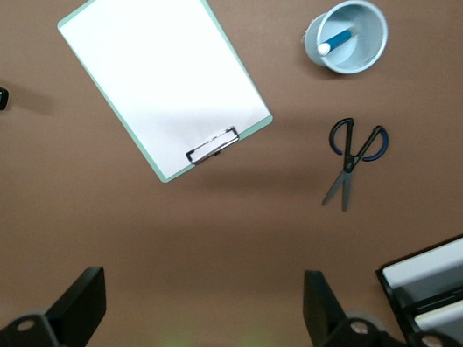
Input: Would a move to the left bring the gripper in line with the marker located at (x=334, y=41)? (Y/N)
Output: N
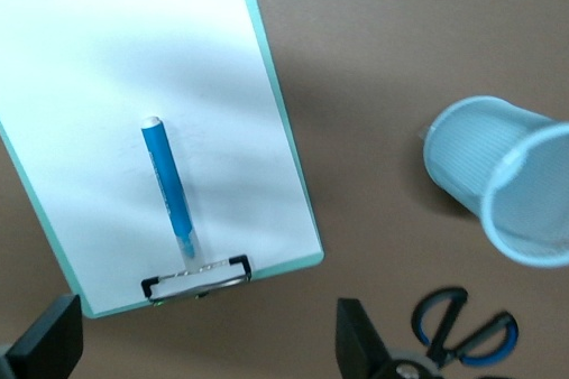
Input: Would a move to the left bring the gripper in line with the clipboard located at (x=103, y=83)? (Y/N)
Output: Y
